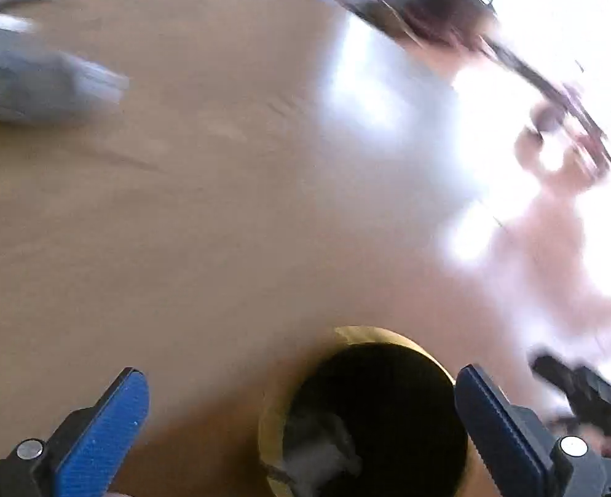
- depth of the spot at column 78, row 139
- Close to 20.8 centimeters.
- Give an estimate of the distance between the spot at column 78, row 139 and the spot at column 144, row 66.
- About 10.9 centimeters, straight-line.
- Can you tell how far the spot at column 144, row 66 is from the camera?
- It's 27.7 centimeters away.
